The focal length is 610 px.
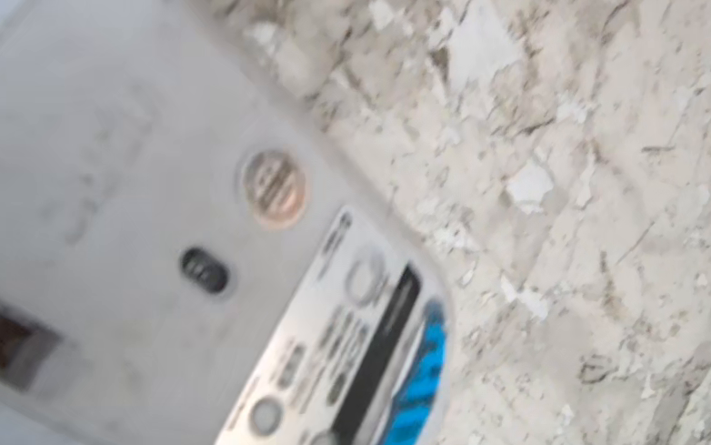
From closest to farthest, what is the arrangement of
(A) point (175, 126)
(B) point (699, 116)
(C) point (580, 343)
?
(A) point (175, 126), (C) point (580, 343), (B) point (699, 116)

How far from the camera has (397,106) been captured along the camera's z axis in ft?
0.446

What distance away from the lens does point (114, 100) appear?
7.9 centimetres

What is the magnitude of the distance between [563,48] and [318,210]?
0.100 meters

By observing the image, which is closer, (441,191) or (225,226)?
(225,226)

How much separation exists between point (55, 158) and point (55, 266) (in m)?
0.012

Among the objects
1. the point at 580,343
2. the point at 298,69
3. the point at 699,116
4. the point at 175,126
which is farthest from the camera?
the point at 699,116

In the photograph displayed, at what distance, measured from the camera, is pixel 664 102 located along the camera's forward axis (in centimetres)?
18.3

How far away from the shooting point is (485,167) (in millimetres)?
150

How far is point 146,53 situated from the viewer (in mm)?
81

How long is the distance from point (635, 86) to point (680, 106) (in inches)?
0.94

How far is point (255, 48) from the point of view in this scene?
11.9cm

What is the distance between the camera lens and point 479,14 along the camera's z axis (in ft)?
0.478

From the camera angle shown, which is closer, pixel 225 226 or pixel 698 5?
pixel 225 226

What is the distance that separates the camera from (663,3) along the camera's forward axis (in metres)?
0.180

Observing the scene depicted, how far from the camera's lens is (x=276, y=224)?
9.0 centimetres

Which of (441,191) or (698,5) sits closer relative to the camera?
(441,191)

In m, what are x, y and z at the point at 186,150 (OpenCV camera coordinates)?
(-0.022, -0.009, 0.084)

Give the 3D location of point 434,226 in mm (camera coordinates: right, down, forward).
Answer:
(19, 1, 143)

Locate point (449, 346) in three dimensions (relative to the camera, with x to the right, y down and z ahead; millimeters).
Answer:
(24, 28, 147)

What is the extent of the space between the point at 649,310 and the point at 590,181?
0.048 metres

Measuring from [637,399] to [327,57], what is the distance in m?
0.138

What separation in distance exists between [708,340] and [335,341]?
16.6 cm
